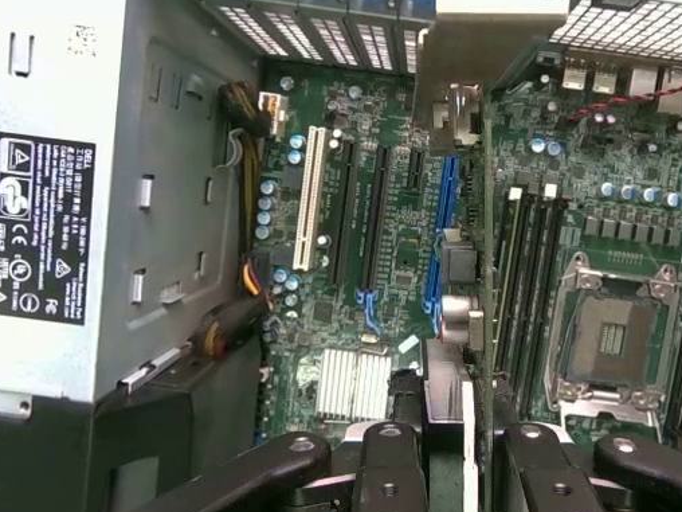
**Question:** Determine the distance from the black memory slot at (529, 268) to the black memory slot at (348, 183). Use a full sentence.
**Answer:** The distance separating the black memory slot at (529, 268) and the black memory slot at (348, 183) is roughly 4.8 inches.

